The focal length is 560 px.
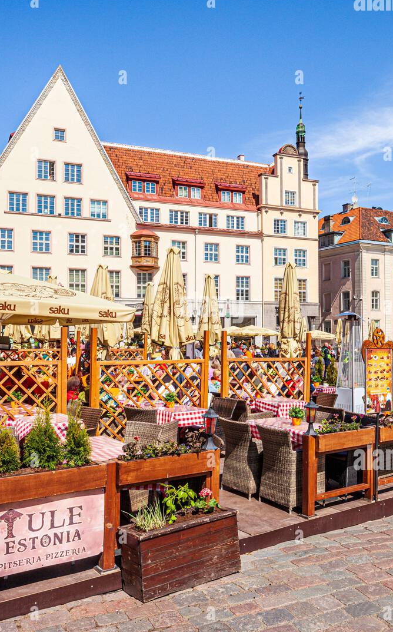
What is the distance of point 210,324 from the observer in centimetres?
1530

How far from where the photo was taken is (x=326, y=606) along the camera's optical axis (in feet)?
14.6

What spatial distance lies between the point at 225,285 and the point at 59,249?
1183 centimetres

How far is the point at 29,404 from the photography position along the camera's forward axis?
9457mm

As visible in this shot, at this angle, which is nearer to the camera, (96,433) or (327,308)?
(96,433)

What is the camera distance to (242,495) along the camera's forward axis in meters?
7.34

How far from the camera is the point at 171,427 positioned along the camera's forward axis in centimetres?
726

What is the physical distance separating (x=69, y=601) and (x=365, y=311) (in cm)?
4592

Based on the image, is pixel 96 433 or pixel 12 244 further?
pixel 12 244

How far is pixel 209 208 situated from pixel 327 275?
17161 mm

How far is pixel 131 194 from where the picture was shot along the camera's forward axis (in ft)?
127

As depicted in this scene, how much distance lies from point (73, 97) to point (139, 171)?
21.5ft

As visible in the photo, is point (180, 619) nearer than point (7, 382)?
Yes

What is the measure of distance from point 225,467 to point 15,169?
31.2 meters

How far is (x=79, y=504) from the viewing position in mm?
4688

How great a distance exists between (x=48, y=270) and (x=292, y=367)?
2645 cm

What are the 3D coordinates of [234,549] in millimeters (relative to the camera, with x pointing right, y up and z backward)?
(350, -2156, -5070)

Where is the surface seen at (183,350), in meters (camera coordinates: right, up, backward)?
(-0.46, -1.20, -19.52)

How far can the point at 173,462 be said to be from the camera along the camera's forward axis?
17.2 feet

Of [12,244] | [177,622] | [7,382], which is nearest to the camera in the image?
[177,622]

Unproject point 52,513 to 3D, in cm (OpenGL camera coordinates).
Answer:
(-117, -161, -453)

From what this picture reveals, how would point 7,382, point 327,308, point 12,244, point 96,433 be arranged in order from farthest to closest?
point 327,308, point 12,244, point 7,382, point 96,433

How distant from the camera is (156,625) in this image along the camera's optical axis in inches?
163
